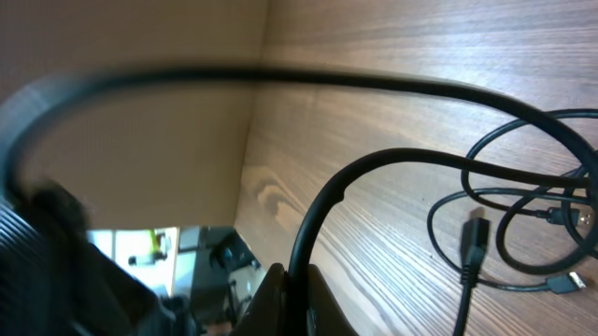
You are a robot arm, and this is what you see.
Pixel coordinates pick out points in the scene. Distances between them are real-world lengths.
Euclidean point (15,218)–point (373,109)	43.2 cm
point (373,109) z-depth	45.2 cm
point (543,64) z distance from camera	28.1 cm
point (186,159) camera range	75.0 cm
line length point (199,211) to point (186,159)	15.8 cm
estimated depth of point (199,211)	82.2 cm
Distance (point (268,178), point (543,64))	54.1 cm
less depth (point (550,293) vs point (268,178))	Point (550,293)
